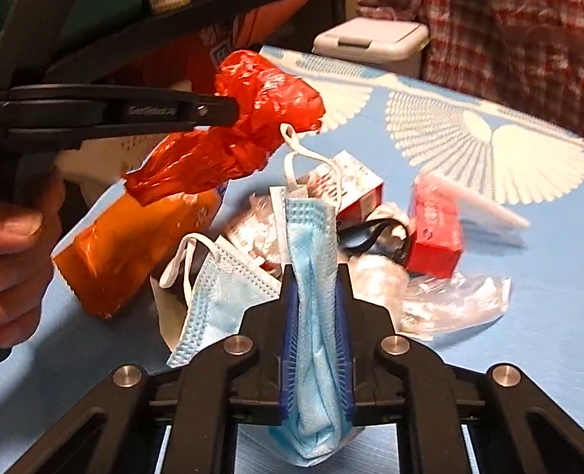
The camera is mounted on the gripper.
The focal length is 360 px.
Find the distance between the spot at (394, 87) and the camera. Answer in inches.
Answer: 17.2 inches
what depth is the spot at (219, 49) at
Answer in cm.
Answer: 58.1 centimeters
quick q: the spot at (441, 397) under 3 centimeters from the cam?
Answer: no
